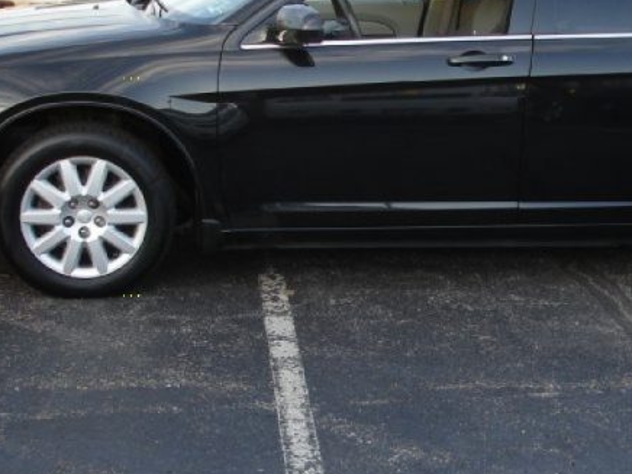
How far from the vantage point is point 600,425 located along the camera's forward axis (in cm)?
456

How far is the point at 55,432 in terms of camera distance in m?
4.43

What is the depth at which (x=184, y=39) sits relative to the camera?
5.61 meters

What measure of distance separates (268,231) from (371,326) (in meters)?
0.64

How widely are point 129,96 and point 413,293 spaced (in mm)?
1535

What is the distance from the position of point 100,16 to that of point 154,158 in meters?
0.89

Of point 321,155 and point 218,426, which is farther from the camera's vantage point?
point 321,155

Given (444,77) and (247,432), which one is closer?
(247,432)

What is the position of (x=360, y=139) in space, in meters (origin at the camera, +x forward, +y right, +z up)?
(5.60, 0.19, 0.42)

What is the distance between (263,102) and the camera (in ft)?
18.2

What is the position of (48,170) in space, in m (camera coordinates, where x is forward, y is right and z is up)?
(5.56, -1.12, 0.28)

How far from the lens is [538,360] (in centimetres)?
515

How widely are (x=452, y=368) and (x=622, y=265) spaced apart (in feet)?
5.61

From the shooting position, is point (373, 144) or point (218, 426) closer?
point (218, 426)

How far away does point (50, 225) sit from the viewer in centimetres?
560

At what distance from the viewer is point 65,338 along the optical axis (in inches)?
207

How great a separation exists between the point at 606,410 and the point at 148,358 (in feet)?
5.77

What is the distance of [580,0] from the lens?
19.0 feet

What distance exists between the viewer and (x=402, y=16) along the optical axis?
19.5 ft

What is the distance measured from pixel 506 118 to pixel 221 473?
226 centimetres

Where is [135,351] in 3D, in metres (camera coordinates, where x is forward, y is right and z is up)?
(5.14, -0.70, -0.45)
